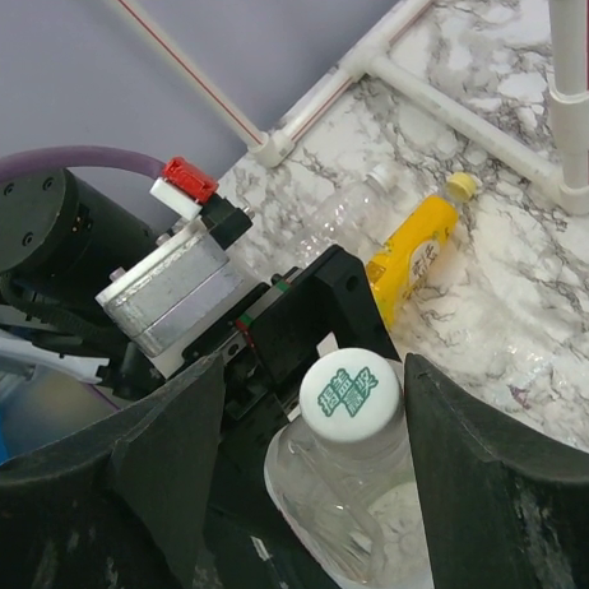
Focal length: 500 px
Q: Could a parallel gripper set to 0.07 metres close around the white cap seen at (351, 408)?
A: Yes.
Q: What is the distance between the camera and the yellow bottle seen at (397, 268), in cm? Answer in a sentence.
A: Along the camera's viewing axis, the yellow bottle seen at (397, 268) is 48.1 centimetres out.
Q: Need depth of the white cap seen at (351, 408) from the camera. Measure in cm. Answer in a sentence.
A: The white cap seen at (351, 408) appears at a camera distance of 13.6 centimetres.
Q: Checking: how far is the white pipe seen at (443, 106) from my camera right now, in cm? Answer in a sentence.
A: Measured from the camera, the white pipe seen at (443, 106) is 57.9 centimetres away.
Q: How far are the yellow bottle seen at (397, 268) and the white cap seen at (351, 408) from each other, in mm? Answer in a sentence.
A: Going straight from the yellow bottle seen at (397, 268) to the white cap seen at (351, 408) covers 355 millimetres.
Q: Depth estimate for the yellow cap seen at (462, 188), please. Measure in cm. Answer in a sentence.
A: The yellow cap seen at (462, 188) appears at a camera distance of 52.5 centimetres.
